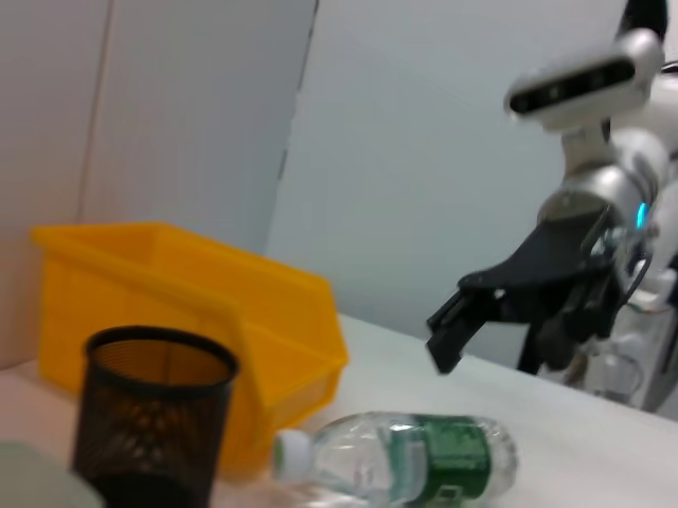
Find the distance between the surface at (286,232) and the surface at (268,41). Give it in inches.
10.0 inches.
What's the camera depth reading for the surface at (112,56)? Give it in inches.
21.7 inches.
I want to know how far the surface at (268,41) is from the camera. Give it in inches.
32.4 inches.
